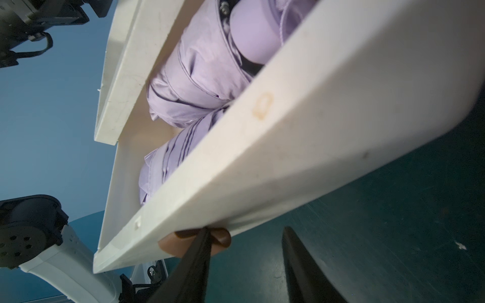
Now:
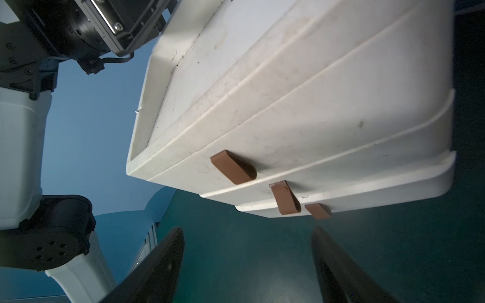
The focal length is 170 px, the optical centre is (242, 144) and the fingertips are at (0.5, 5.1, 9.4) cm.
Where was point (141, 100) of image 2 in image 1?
[102, 78]
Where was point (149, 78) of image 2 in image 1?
[107, 60]
